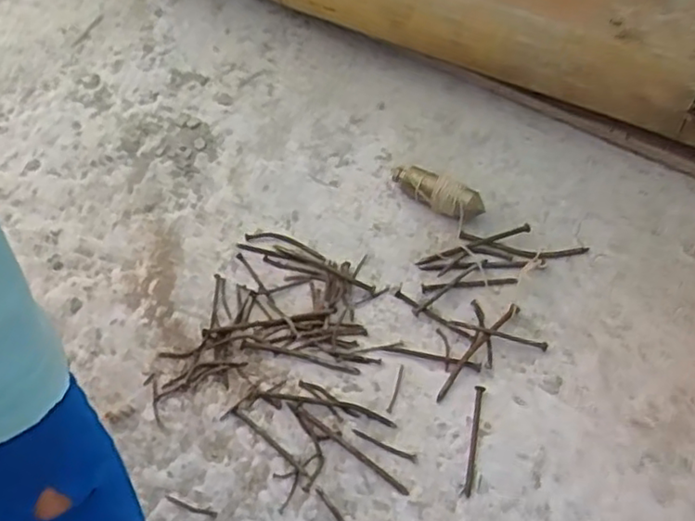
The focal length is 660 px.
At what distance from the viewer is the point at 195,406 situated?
482mm

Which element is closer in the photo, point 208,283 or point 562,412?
point 562,412

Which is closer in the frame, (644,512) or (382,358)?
(644,512)

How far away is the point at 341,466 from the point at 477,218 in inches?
8.79

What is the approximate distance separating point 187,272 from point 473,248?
0.752ft

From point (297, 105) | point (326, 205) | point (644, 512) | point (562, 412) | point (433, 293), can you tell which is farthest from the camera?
point (297, 105)

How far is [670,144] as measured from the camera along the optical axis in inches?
21.17

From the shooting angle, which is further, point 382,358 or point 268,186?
point 268,186

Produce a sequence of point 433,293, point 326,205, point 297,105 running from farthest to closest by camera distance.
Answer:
1. point 297,105
2. point 326,205
3. point 433,293

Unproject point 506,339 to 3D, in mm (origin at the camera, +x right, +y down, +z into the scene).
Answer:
(117, 59, 482)

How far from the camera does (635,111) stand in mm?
535

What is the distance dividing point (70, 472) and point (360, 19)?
0.467 meters

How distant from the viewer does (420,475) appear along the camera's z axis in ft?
1.443

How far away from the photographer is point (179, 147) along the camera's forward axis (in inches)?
23.71

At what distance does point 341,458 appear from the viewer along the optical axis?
451 millimetres

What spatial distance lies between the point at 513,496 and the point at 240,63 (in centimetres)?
47.8

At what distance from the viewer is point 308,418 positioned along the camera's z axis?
46.1cm

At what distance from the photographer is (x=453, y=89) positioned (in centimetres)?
60.7

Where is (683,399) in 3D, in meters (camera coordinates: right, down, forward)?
(0.235, 0.097, 0.450)

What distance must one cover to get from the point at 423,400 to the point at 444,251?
0.412 feet

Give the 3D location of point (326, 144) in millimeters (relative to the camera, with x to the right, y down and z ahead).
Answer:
(-19, -104, 594)

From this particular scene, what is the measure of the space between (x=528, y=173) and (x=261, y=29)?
32.2 centimetres

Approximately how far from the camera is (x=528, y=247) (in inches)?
20.34
